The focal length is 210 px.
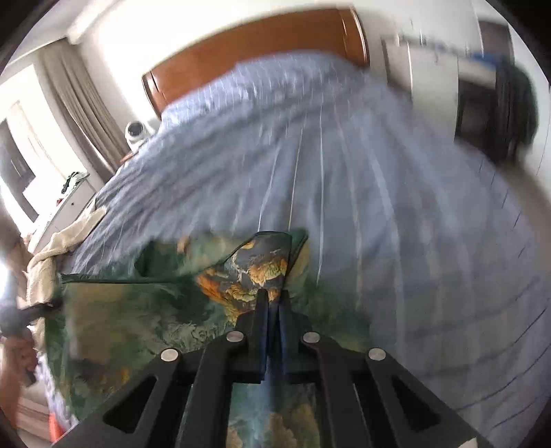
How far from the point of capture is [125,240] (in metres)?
0.427

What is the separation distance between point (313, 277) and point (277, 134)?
443 millimetres

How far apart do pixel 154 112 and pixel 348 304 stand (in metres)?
2.197

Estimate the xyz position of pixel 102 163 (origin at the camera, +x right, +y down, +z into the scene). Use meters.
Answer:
(-1.701, -0.751, 1.539)

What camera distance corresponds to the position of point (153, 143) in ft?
3.237

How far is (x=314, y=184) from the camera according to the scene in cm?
34.9

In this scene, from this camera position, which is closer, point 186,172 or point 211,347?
point 211,347

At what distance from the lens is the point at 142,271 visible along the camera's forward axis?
0.300 metres

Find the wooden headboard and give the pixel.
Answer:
(258, 45)

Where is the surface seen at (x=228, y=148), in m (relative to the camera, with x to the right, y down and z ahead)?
(-0.123, -0.258, 0.571)

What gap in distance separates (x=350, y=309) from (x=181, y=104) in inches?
62.52

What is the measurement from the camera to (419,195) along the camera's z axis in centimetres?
25.9

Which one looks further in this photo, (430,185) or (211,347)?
(430,185)

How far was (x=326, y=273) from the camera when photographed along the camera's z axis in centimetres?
24.0

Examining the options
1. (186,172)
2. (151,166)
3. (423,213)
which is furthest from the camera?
(151,166)

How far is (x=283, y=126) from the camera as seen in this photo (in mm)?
559

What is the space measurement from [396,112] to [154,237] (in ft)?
2.395

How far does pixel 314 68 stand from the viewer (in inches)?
35.35
